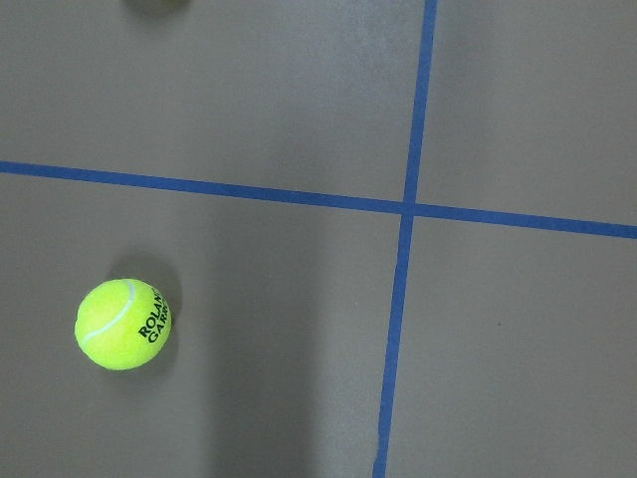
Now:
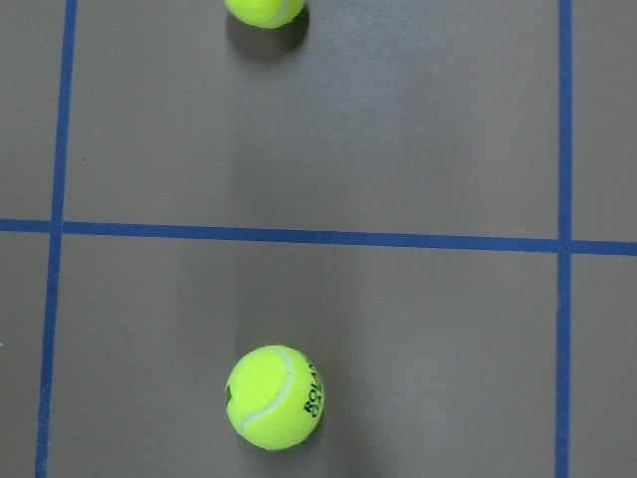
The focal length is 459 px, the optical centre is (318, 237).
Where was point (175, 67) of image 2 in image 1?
[67, 19]
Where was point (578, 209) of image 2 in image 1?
[423, 175]
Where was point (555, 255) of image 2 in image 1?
[399, 216]
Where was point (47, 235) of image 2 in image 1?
out of view
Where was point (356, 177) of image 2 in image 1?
[225, 133]
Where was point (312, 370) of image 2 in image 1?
[156, 302]
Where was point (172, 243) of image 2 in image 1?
[54, 183]
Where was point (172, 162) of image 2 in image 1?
[59, 108]
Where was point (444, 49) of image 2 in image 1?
[314, 17]
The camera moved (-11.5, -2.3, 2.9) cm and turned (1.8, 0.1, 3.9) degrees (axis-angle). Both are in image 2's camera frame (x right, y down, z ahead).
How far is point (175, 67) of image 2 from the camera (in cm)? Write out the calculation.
Match in image 1: (67, 19)
Lens distortion: small
Corrected for the turn = (67, 19) rotated by (-1.8, -0.1, -3.9) degrees = (56, 53)
Disparity in x = 56 - 175 = -119 px
Pixels from centre = 56 - 318 = -262 px
Depth = (focal length * move right - pixels from centre * move ahead) / disparity = (459 * (-11.5) - (-262) * 2.9) / (-119) = (-5278.5 - (-759.8)) / (-119) = -4518.7 / (-119) = 38.0 cm
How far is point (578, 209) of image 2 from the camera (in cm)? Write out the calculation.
Match in image 1: (423, 175)
Lens distortion: small
Corrected for the turn = (423, 175) rotated by (-1.8, -0.1, -3.9) degrees = (418, 183)
Disparity in x = 418 - 578 = -160 px
Pixels from centre = 418 - 318 = 100 px
Depth = (focal length * move right - pixels from centre * move ahead) / disparity = (459 * (-11.5) - 100 * 2.9) / (-160) = (-5278.5 - 290) / (-160) = -5568.5 / (-160) = 34.8 cm
